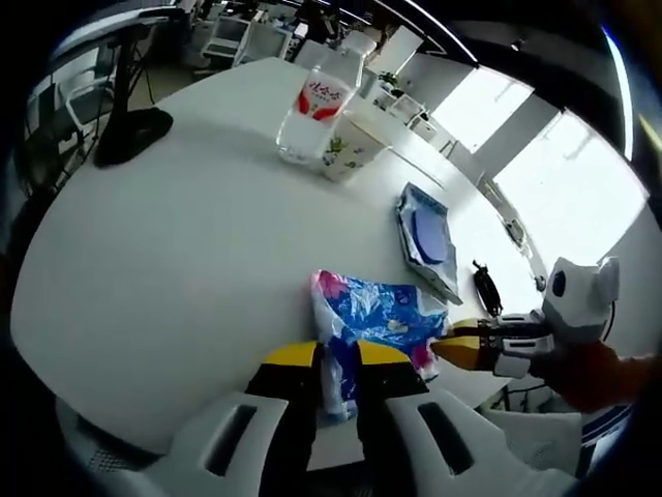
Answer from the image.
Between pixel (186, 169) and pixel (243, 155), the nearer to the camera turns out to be pixel (186, 169).
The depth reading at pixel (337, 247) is 208 mm.
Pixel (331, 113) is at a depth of 202 mm.
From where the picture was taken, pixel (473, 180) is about 1522 mm away.
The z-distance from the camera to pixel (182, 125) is 183 mm.
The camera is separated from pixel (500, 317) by 177 mm.
